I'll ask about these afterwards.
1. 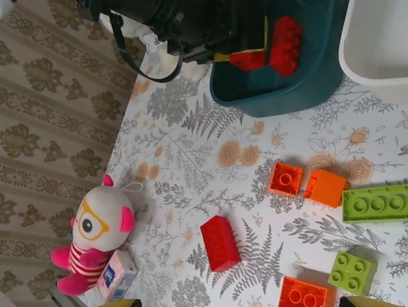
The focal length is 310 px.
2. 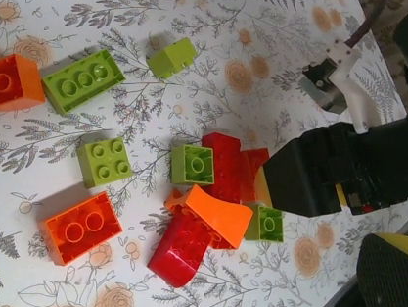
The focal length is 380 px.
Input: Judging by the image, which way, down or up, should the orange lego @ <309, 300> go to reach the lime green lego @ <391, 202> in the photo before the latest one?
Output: up
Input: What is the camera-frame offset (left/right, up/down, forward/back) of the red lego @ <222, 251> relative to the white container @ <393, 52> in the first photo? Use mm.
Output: 179 mm left, then 214 mm down, then 55 mm forward
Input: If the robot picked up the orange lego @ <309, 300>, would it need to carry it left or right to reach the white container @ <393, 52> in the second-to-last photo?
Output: right
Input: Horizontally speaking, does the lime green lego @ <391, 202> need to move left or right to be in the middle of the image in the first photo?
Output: left
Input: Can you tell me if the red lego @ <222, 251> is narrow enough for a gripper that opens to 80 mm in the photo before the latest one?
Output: yes
